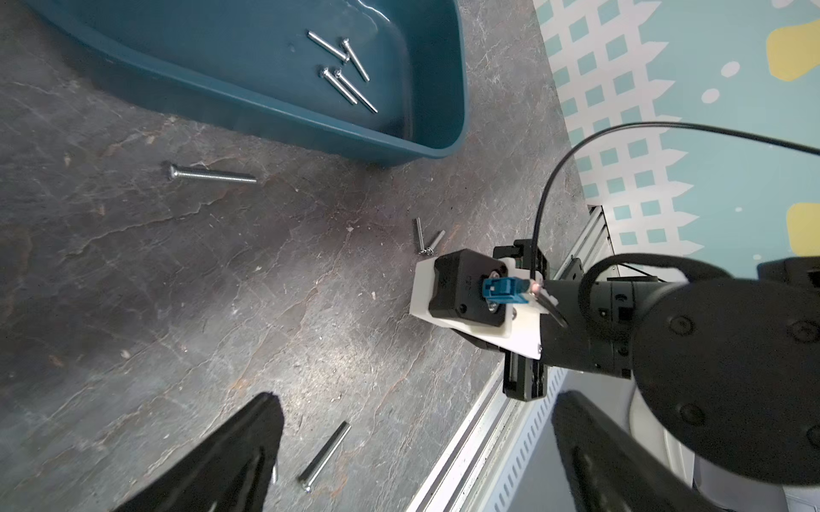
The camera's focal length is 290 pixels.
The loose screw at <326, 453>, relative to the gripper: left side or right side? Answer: Left.
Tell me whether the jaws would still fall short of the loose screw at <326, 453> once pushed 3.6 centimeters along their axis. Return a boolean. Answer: True
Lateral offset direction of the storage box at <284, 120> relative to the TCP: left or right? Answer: Left.
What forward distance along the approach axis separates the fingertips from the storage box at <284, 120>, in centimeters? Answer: ~9.3 centimeters.
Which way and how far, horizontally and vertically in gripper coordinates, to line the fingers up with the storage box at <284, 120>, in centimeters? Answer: 6.5 centimeters to the left and 7.7 centimeters up.
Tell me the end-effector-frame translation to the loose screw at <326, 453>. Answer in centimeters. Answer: 5.9 centimeters to the left, 11.6 centimeters down and 5.2 centimeters forward.
